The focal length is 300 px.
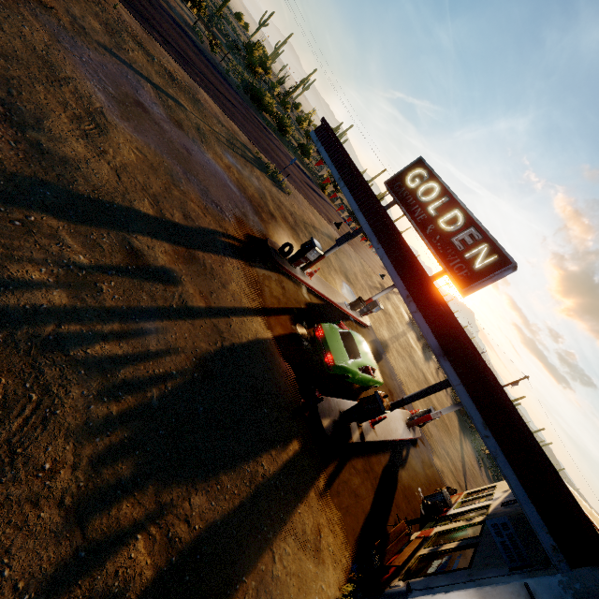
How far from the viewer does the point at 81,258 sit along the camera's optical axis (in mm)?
5406

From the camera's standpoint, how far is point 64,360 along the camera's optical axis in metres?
4.33

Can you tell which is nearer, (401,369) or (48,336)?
(48,336)

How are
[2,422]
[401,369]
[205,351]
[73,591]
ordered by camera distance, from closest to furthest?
[73,591] < [2,422] < [205,351] < [401,369]

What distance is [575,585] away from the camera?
448 cm

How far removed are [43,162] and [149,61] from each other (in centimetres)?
1036

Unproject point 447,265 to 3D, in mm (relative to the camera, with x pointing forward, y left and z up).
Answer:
(9148, -4531, 1043)

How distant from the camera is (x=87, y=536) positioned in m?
3.56

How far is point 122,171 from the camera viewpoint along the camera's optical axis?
25.0 feet

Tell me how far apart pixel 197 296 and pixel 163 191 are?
358 centimetres

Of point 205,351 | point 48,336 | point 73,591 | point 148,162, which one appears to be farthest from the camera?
point 148,162

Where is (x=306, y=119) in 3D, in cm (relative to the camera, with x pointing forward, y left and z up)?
(6381, -150, 3839)

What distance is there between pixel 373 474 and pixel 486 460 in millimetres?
31513

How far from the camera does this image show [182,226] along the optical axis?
8.59 m

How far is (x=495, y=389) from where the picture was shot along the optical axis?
18.8 feet

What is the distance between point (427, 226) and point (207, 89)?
51.5ft

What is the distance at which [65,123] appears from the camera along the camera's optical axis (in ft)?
22.5

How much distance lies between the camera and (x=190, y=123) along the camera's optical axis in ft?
42.8

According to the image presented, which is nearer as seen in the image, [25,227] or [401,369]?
[25,227]

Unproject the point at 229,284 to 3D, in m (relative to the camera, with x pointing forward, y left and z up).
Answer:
(8.98, 2.09, 0.43)

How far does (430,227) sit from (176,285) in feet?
26.3

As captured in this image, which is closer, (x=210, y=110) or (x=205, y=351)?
(x=205, y=351)

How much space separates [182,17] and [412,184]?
24035 mm
